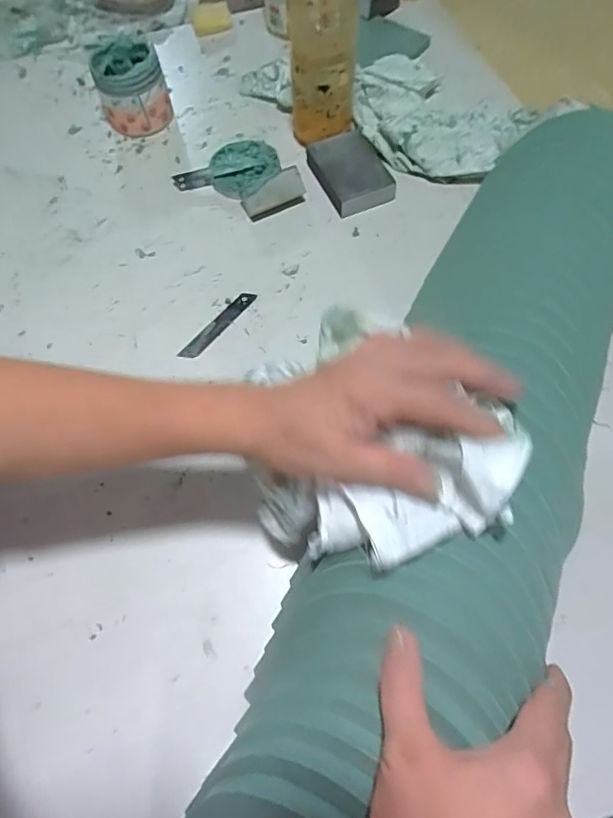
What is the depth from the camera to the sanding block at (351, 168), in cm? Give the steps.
Opposite edges: (330, 137), (373, 208)
Real size across the line of sight ≈ 9.7 cm
Size in the image = √((373 − 330)² + (208 − 137)²) = 83 px
Focal length ≈ 490 px
Depth = focal length × real size ÷ size in the image = 490 × 9.7 ÷ 83 = 57.3 cm
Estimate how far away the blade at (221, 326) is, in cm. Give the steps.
Opposite edges: (184, 358), (252, 293)
Real size across the line of sight ≈ 9.6 cm
Size in the image = √((252 − 184)² + (358 − 293)²) = 94 px
Depth = focal length × real size ÷ size in the image = 490 × 9.6 ÷ 94 = 50.0 cm
